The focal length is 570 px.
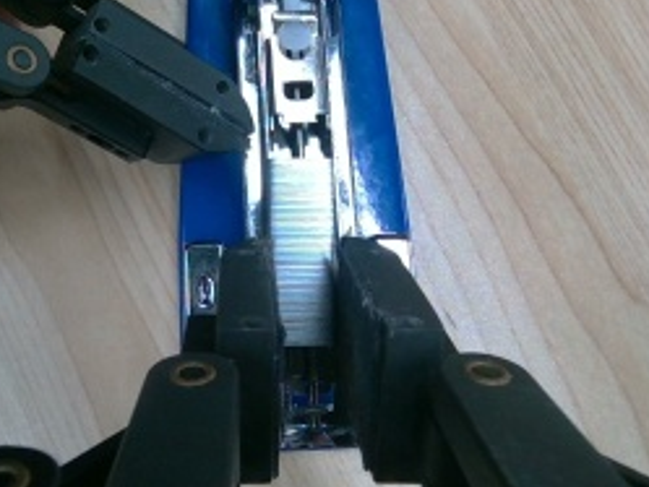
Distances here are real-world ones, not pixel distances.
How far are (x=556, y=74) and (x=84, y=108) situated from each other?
0.128 m

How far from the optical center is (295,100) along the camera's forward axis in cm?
12.3

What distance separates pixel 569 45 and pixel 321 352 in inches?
4.84

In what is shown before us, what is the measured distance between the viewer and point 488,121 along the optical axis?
0.162m

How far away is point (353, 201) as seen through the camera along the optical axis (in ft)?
0.442

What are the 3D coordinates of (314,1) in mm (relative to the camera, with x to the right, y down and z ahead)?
(-3, -53, 126)

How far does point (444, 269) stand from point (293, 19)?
73 mm

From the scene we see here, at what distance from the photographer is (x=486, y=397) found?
65 mm

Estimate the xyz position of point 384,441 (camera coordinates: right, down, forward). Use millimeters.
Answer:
(8, 26, 75)

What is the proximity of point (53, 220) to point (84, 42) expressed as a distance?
59 millimetres

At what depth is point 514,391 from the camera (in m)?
0.067

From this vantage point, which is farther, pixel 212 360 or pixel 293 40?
pixel 293 40

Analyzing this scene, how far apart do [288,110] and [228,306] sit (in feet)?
0.197

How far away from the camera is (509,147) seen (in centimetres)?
16.2

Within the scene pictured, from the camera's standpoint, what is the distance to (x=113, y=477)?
50 millimetres

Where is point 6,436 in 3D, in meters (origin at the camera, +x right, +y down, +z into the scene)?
(-0.078, 0.048, 0.130)

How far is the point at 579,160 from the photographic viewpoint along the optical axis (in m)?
0.164

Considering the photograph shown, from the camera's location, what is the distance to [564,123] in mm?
165

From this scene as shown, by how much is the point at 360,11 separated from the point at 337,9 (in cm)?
1.7

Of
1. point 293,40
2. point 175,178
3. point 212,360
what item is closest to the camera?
point 212,360

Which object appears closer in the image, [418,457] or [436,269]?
[418,457]

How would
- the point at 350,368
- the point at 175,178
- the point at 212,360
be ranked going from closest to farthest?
the point at 212,360 < the point at 350,368 < the point at 175,178

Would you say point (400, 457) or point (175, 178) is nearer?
point (400, 457)
